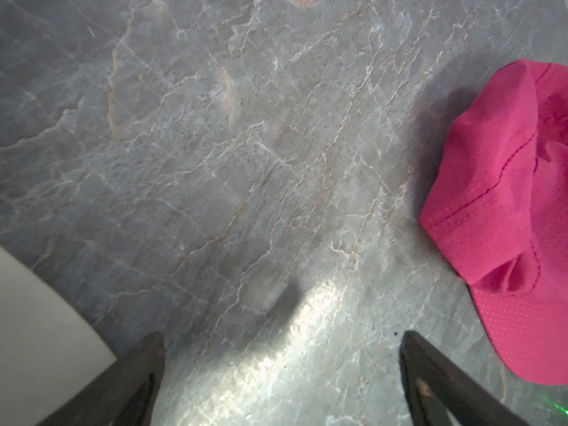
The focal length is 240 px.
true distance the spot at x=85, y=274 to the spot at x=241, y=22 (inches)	5.1
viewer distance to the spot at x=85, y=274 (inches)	3.6
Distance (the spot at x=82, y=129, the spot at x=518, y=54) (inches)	13.0
